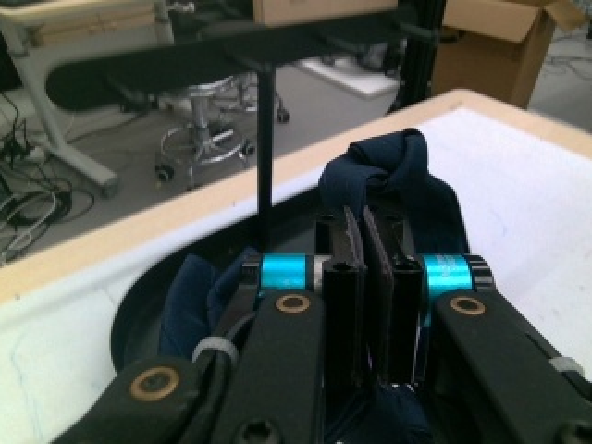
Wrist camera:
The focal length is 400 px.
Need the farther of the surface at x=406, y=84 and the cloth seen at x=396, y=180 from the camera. the surface at x=406, y=84
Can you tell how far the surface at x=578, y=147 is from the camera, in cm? approximately 53.2 centimeters
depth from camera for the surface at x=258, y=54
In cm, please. approximately 23.4 centimeters
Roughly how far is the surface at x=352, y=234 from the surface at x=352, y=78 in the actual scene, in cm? approximately 249.4 centimeters
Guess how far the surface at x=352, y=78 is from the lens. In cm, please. approximately 241.0 centimeters
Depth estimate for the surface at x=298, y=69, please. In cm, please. approximately 261.1 centimeters
